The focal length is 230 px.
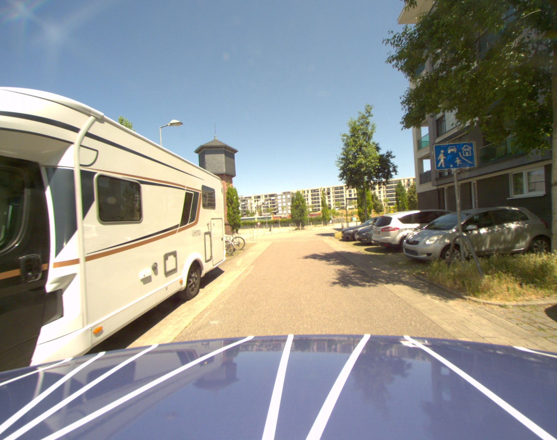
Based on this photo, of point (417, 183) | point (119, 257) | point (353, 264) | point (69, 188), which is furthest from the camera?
point (417, 183)

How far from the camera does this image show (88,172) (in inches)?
96.1

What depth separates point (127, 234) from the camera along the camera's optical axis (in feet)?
9.99

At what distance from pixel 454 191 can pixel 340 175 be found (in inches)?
298

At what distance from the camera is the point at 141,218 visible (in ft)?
10.6

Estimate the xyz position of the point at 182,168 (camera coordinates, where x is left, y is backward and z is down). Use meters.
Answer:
(1.82, -4.45, -0.98)

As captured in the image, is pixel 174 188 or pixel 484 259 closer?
pixel 174 188

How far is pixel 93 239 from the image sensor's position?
2465 millimetres

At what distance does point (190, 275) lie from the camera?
4.70 metres

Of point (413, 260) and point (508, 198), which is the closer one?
point (413, 260)

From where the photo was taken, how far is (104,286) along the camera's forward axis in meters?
2.58

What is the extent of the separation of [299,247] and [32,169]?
11.9m

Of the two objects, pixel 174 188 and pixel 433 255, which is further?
pixel 433 255

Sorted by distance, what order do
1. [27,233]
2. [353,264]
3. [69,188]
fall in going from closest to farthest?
1. [27,233]
2. [69,188]
3. [353,264]

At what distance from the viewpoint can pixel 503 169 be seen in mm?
10098

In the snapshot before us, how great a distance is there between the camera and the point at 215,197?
20.5 ft

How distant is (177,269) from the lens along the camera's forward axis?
4091 mm

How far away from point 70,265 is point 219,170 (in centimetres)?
4352

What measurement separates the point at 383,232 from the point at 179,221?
7500 mm

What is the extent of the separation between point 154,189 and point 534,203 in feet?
47.3

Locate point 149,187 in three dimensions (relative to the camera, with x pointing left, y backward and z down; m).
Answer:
(1.86, -3.42, -0.48)

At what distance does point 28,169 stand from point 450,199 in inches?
739

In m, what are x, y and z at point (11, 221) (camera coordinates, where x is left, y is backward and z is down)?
(2.06, -1.88, 0.01)
